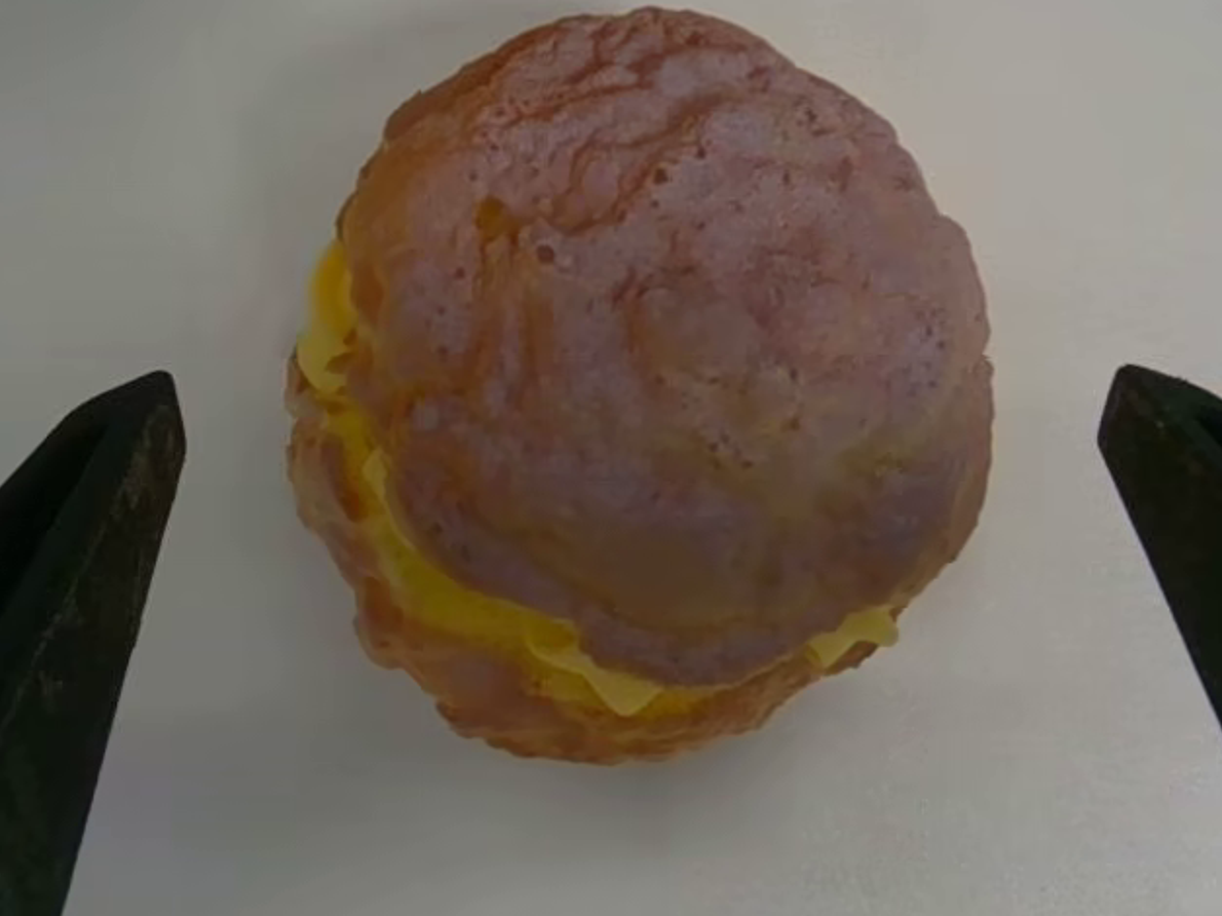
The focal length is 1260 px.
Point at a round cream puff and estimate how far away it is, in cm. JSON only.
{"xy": [665, 361], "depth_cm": 10.5}
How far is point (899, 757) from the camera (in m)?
0.163
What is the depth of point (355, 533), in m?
0.133
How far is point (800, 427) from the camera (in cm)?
10.6
